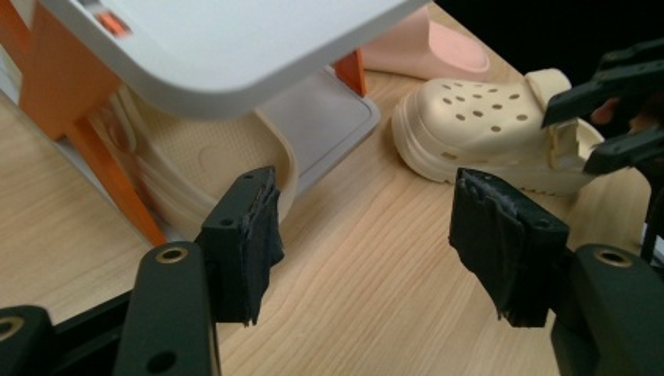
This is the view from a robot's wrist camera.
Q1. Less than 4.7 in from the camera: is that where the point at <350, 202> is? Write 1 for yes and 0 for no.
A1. 0

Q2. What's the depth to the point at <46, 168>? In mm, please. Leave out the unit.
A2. 229

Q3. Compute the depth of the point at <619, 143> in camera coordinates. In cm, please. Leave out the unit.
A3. 20.8

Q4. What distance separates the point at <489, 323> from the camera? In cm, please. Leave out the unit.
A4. 27.9

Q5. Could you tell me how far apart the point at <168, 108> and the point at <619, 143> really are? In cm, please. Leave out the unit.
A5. 25.0

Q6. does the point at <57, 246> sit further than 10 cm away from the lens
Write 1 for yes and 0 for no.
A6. 1

